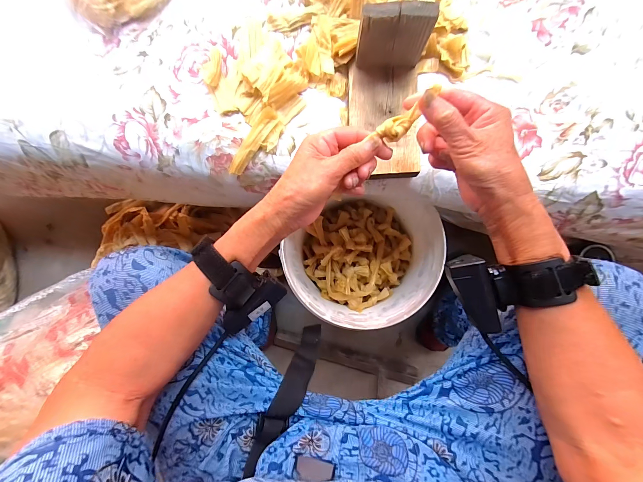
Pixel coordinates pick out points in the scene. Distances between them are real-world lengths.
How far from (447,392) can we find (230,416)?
0.23m

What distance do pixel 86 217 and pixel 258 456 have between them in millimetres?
889

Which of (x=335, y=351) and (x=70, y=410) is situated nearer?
(x=70, y=410)

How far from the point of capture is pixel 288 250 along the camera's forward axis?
478 mm

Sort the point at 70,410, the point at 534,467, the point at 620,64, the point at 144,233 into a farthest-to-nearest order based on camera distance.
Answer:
the point at 144,233, the point at 620,64, the point at 534,467, the point at 70,410

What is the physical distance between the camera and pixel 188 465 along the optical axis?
27.6cm

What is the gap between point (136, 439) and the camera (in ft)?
0.65

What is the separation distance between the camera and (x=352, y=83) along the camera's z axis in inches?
13.70

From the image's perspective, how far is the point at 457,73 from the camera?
13.84 inches

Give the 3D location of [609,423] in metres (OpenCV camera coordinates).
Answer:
(0.202, 0.129, 0.195)

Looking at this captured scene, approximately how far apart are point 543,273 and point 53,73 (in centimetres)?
62.2

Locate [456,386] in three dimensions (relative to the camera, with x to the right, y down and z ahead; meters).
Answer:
(0.142, 0.153, 0.291)

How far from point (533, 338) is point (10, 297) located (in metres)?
1.06

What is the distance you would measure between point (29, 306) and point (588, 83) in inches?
40.77

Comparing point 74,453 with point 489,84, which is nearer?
point 74,453

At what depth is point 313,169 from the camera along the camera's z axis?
242 mm

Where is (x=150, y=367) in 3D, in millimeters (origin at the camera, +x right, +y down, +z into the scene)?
(-140, 103, 226)

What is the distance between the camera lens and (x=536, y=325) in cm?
23.0

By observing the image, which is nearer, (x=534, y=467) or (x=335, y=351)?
(x=534, y=467)

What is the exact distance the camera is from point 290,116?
1.161 ft

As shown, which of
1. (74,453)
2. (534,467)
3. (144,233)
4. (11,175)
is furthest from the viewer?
(144,233)

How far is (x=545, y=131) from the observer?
0.34m

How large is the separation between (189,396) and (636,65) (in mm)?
631
